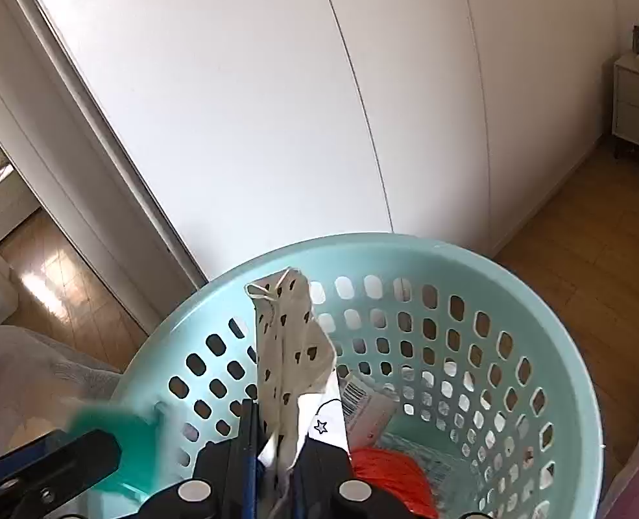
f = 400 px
**does the light blue perforated basket located at <403, 240> exceed 4 inches in distance from the camera
Reply YES or NO. Answer "null" if you can't see it.**
YES

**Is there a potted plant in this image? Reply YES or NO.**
NO

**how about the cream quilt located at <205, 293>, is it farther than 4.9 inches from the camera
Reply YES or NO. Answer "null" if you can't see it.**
null

**Can you measure point <334, 58> to point <21, 204> (inches)? A rough figure will do.**
136

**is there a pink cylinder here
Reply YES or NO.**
NO

